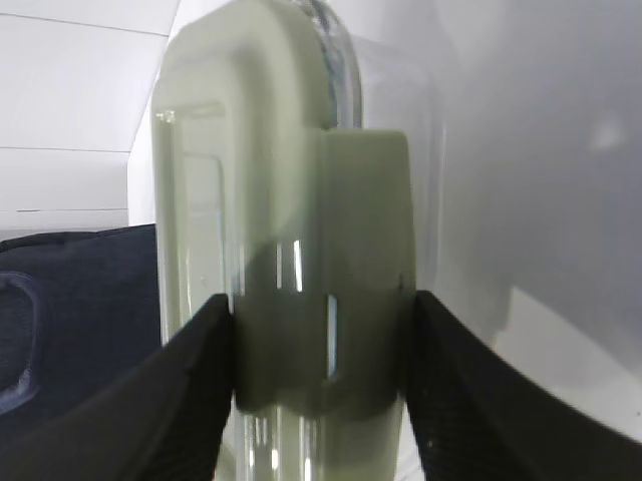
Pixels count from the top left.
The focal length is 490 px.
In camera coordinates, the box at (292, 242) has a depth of 97 millimeters.
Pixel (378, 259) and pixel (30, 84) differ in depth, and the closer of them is pixel (378, 259).
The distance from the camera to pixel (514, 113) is 129 millimeters.
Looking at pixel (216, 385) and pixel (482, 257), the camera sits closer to pixel (216, 385).
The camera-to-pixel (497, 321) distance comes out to 137 millimeters.
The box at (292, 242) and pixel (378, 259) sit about 18 millimeters from each other.
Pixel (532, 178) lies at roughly 125 millimeters from the camera.
